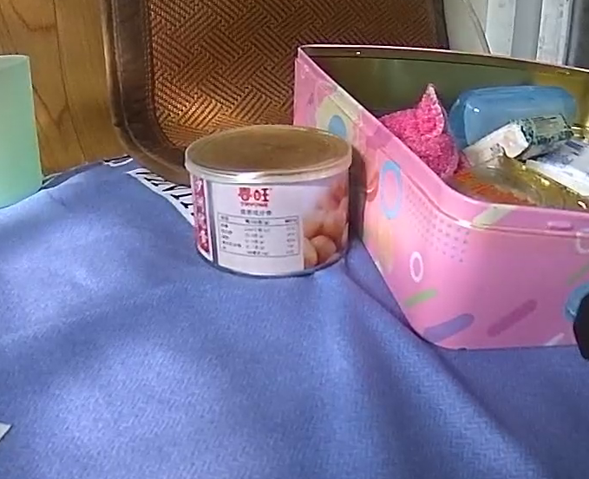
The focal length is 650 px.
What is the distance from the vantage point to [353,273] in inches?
12.49

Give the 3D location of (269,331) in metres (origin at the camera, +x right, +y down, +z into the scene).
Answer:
(-0.011, 0.039, 0.276)

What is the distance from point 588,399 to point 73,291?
0.803 feet

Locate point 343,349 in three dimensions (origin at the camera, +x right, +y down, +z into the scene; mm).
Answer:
(20, 44, 261)

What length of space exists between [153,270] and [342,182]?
105mm

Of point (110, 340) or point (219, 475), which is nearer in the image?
point (219, 475)

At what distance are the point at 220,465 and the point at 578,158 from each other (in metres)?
0.392

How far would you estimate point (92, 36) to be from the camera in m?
0.515

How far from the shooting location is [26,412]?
0.223m

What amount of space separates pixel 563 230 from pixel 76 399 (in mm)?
208

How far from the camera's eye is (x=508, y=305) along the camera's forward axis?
0.268 metres

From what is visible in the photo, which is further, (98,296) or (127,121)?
(127,121)

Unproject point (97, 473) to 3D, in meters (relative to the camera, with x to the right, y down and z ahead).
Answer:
(-0.066, 0.078, 0.200)

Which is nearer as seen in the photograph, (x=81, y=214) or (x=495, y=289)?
(x=495, y=289)

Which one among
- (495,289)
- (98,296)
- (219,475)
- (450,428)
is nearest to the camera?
(219,475)

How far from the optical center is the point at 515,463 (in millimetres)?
211

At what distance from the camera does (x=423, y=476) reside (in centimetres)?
20.5

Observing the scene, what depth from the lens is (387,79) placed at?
52.8 centimetres

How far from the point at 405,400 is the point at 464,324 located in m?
0.052

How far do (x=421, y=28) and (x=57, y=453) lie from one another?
0.582 metres

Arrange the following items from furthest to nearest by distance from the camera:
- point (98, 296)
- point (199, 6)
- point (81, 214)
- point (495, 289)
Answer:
point (199, 6) → point (81, 214) → point (98, 296) → point (495, 289)

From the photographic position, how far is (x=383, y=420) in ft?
0.748

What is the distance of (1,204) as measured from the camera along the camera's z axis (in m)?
0.412
